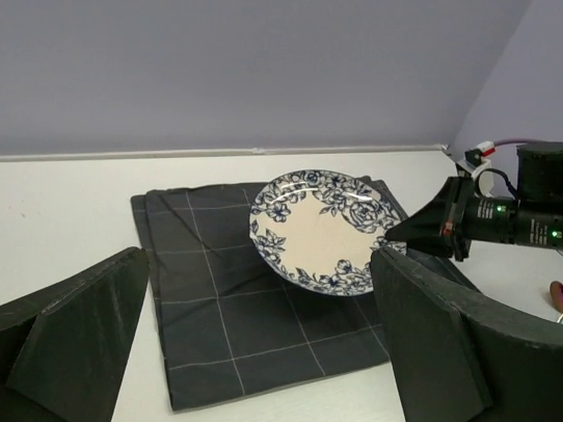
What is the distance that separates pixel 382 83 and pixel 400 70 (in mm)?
46

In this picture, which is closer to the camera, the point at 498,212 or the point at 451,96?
the point at 498,212

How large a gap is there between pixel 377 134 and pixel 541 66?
1.190 feet

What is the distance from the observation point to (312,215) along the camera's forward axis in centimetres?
59.4

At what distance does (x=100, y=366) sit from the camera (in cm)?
10.8

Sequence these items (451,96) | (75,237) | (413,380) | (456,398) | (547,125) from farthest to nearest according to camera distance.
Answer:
(451,96) → (547,125) → (75,237) → (413,380) → (456,398)

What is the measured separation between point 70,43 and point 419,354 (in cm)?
67.9

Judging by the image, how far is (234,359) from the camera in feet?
1.548

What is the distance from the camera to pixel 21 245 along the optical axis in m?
0.531

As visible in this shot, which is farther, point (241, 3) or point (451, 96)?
point (451, 96)

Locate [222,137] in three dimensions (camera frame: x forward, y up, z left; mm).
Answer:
(815, 147, 118)

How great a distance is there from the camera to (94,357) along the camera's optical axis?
0.104 metres

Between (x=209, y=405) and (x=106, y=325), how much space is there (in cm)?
36.1

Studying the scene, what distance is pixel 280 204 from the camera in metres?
0.591

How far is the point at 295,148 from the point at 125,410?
0.621 m

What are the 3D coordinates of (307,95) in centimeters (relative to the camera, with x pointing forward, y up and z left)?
(82.0, 23.4, -5.3)

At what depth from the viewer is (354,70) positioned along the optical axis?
819mm

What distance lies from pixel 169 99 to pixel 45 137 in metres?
0.222

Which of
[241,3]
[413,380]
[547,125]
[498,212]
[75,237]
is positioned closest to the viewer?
[413,380]

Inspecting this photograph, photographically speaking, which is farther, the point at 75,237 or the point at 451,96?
the point at 451,96

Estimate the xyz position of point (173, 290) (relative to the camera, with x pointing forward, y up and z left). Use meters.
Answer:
(0.525, -0.103, 0.139)

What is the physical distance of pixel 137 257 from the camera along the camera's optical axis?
0.138 meters

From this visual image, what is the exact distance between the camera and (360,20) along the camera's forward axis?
2.467 ft
